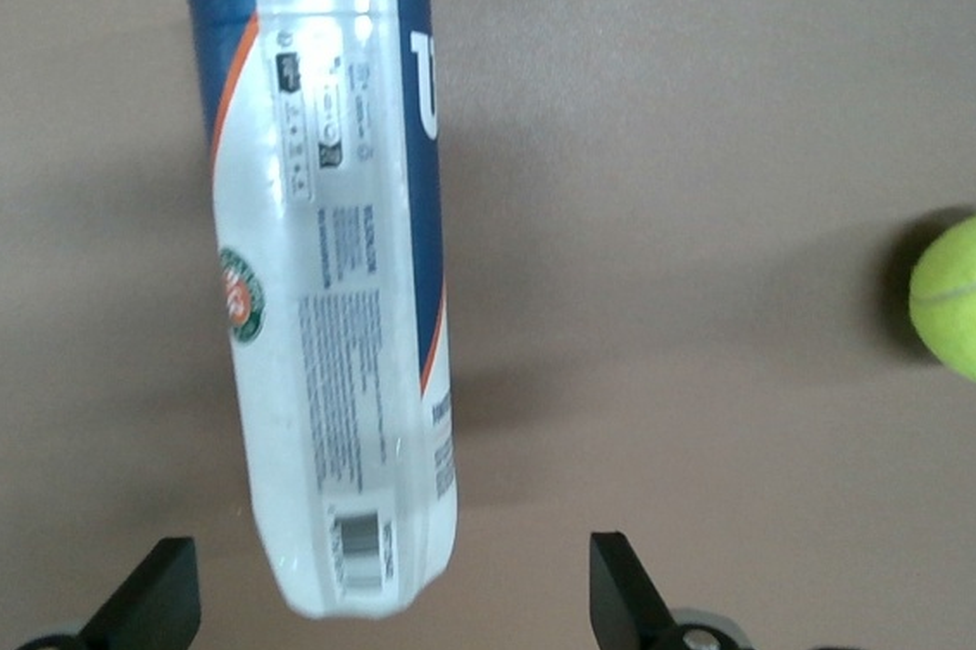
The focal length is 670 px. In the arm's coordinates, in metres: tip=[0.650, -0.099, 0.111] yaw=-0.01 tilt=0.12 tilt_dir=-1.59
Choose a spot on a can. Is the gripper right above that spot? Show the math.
Can: at (314, 42)
Going straight down, the gripper lands at: (402, 451)
Offset right in the picture ≈ -0.020 m
Offset up in the picture ≈ 0.123 m
Picture right, in the arm's axes = (cos(yaw), sin(yaw)) = (cos(-0.01), sin(-0.01)) = (1.000, -0.010)
Picture up, in the arm's axes = (-sin(yaw), cos(yaw)) = (0.010, 1.000)
Move = offset right × picture right + offset up × picture up = -0.020 × (1.000, -0.010) + 0.123 × (0.010, 1.000) = (-0.019, 0.123) m
New position = tip + move = (0.650, -0.099) + (-0.019, 0.123) = (0.631, 0.024) m
Length of the move = √((-0.019)² + 0.123²) = 0.124 m
Lined up (within 0.02 m)? 0.124 ≥ 0.02, so no
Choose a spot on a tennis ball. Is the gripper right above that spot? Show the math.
Tennis ball: at (949, 273)
Going straight down, the gripper lands at: (402, 451)
Offset right in the picture ≈ 0.196 m
Offset up in the picture ≈ 0.048 m
Picture right, in the arm's axes = (cos(yaw), sin(yaw)) = (cos(-0.01), sin(-0.01)) = (1.000, -0.010)
Picture up, in the arm's axes = (-sin(yaw), cos(yaw)) = (0.010, 1.000)
Move = offset right × picture right + offset up × picture up = 0.196 × (1.000, -0.010) + 0.048 × (0.010, 1.000) = (0.196, 0.046) m
New position = tip + move = (0.650, -0.099) + (0.196, 0.046) = (0.846, -0.053) m
Length of the move = √(0.196² + 0.046²) = 0.201 m
Lined up (within 0.02 m)? 0.201 ≥ 0.02, so no
